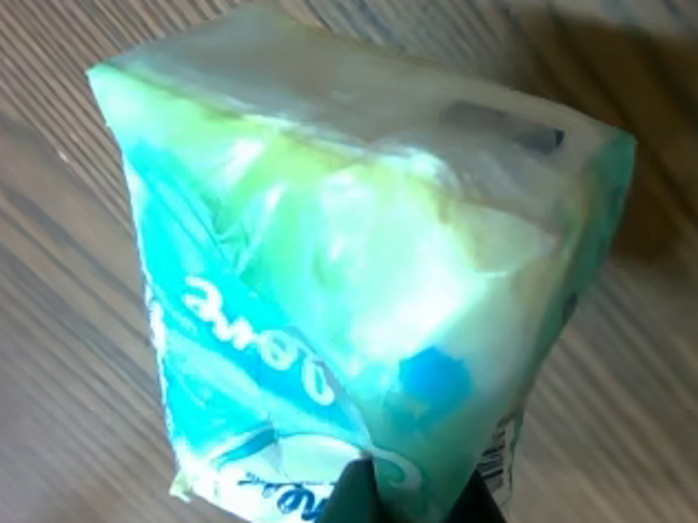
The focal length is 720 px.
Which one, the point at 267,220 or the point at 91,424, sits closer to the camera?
the point at 267,220

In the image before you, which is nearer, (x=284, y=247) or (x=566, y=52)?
(x=284, y=247)

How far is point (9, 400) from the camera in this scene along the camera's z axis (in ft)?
0.81

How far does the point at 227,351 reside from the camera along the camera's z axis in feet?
0.31

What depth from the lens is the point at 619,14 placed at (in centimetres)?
11.5

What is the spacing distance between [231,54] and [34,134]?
117 millimetres

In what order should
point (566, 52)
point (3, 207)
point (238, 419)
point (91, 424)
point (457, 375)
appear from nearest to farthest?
point (457, 375) → point (238, 419) → point (566, 52) → point (3, 207) → point (91, 424)

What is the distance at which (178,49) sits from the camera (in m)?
0.09

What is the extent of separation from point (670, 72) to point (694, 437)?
7.5 centimetres

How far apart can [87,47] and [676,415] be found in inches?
6.00

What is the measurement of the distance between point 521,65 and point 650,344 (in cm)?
6.0

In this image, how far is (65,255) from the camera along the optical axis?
205 mm

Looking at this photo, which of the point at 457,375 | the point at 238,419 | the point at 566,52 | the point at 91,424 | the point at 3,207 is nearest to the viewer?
the point at 457,375

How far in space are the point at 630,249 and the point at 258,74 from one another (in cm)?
7.9

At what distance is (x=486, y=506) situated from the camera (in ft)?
0.25

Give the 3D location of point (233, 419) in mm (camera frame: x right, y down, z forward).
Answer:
(-15, 21, 98)

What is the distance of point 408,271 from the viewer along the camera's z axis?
70mm

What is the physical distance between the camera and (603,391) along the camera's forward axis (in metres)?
0.15

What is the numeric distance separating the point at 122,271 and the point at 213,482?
10.3cm

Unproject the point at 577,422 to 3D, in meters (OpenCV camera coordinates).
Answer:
(0.050, 0.035, 0.152)

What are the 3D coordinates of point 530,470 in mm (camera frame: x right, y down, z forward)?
(42, 48, 163)

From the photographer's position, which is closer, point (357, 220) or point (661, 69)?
point (357, 220)

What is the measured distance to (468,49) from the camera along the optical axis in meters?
0.13
